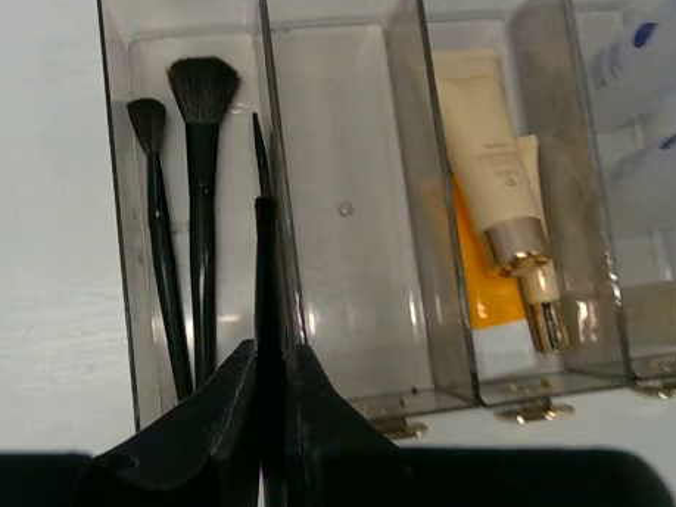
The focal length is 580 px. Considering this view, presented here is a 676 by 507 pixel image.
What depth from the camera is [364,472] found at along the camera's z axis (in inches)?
1.49

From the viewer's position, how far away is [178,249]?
31.7cm

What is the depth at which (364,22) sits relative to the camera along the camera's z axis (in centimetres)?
35.5

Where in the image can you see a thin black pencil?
(264, 235)

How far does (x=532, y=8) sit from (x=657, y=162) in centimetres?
11.7

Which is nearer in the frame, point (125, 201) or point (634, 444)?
point (125, 201)

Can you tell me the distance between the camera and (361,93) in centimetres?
35.1

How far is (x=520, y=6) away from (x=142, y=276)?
270mm

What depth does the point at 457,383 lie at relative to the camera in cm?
29.8

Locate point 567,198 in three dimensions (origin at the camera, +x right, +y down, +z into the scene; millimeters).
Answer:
(126, -30, 329)

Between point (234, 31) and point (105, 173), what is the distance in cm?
11.1

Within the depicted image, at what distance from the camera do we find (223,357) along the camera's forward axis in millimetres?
313

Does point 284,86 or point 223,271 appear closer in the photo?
point 223,271

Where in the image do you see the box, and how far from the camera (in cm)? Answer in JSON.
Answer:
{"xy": [342, 295], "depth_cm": 33.0}

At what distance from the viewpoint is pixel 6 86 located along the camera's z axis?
31.6cm

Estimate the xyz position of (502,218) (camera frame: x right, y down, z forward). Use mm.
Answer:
(84, -17, 301)

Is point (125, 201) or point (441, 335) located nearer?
point (125, 201)

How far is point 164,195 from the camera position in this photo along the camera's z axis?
1.029 ft

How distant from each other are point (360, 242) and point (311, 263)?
0.031 meters
